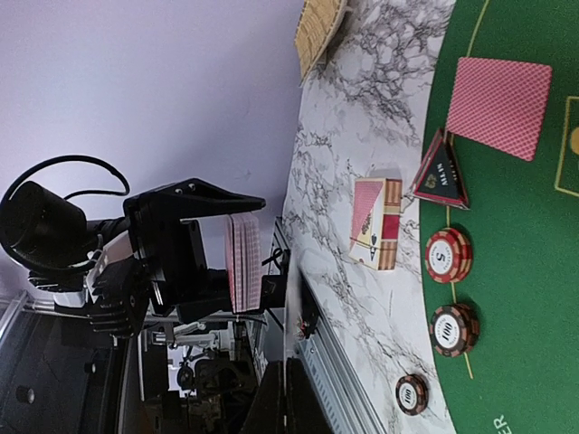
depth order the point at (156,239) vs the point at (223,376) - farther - the point at (223,376)
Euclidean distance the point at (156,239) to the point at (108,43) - 502 mm
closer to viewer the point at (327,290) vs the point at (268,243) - the point at (327,290)
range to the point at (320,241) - 484 mm
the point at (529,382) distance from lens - 132 mm
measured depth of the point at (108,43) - 477 mm
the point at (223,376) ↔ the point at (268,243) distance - 2493 mm
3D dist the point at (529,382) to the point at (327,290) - 334 mm
